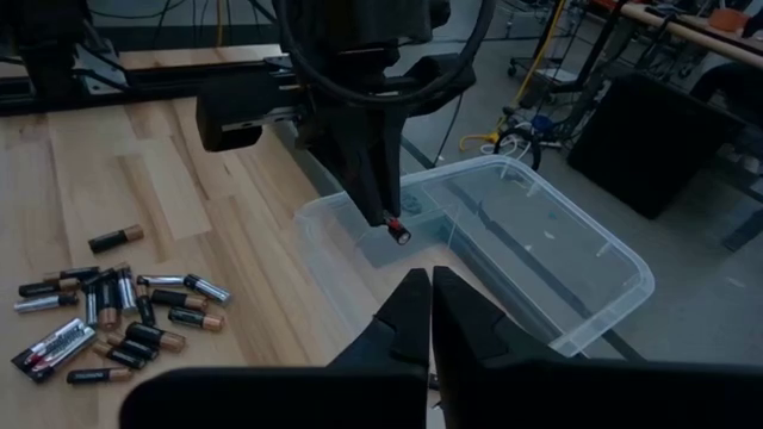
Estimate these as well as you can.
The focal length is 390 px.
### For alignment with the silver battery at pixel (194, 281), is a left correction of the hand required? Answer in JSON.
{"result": true}

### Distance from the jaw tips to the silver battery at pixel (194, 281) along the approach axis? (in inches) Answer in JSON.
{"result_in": 9.4}

